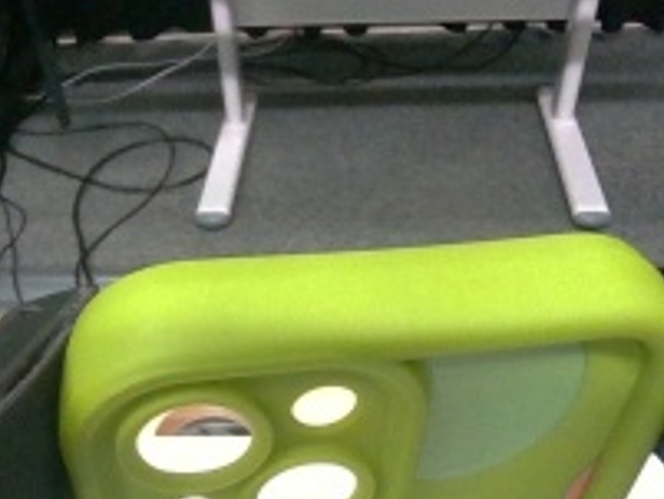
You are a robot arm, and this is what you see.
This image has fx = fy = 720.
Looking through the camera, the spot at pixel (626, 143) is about 164 cm away.
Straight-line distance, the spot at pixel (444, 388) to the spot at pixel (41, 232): 150 cm.
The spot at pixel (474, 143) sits 165 cm from the camera.
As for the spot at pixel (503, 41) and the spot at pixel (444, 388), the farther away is the spot at pixel (503, 41).
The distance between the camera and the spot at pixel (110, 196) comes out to 154 cm.
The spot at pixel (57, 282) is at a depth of 134 cm.
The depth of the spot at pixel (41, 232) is 145 cm.
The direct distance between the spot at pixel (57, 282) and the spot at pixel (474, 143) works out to 94 cm.
